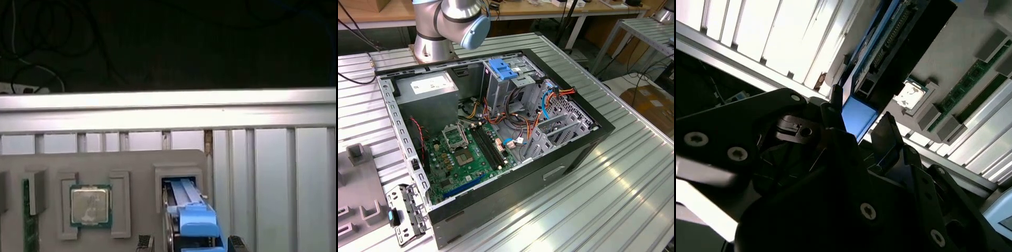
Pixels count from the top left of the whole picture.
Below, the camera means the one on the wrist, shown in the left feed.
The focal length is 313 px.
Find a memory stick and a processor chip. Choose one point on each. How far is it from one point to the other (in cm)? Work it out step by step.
Memory stick: pixel (27, 227), depth ≈ 25.9 cm
Processor chip: pixel (90, 205), depth ≈ 27.1 cm
Gap in the image plane ≈ 5.2 cm
Depth gap = 27.1 − 25.9 = 1.2 cm
Straight-line distance = √(gap in the image plane² + depth gap²) = √(5.2² + 1.2²) = 5.3 cm
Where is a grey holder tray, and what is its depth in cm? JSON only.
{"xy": [135, 164], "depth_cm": 28.5}
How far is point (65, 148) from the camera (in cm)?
29.0
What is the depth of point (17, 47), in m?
1.118
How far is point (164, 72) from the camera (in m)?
1.123
